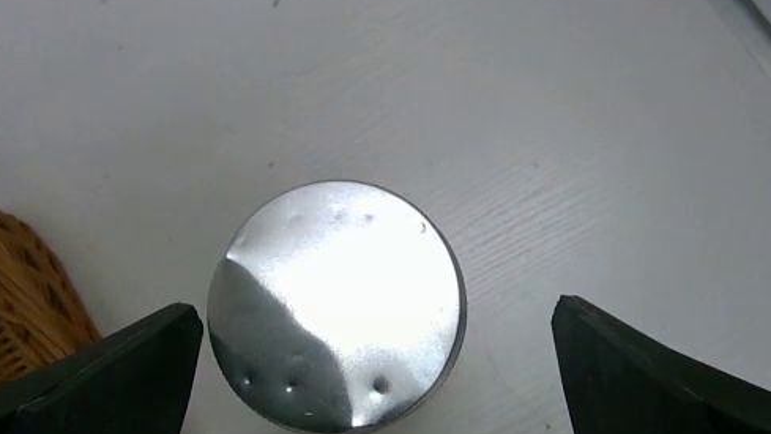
Grasp planning: width of the silver-lidded jar at (x=338, y=305)?
2.2 inches

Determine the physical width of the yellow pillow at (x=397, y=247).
This image doesn't seem to have a yellow pillow in it.

